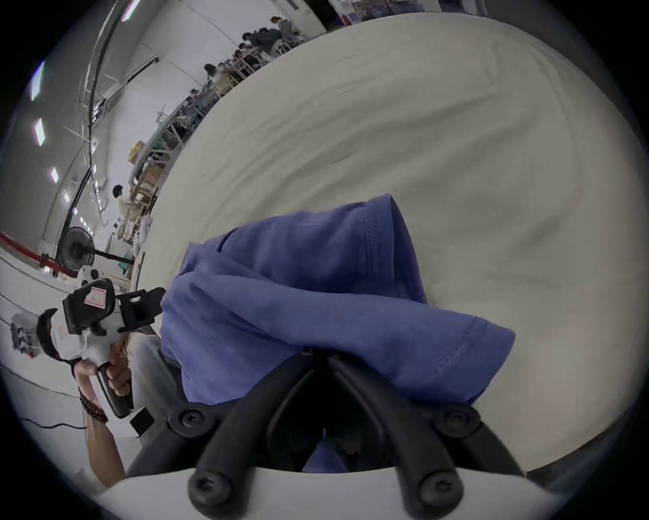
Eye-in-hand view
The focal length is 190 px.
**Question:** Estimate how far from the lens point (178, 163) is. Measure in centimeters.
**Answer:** approximately 70.4 centimeters

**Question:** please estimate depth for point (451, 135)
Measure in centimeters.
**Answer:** approximately 11.3 centimeters

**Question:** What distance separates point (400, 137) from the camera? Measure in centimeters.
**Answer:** approximately 13.6 centimeters

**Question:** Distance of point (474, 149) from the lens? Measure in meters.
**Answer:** approximately 0.101 meters

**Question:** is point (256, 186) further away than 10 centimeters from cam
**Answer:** yes

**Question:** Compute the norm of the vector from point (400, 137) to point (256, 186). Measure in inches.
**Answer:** approximately 6.6 inches

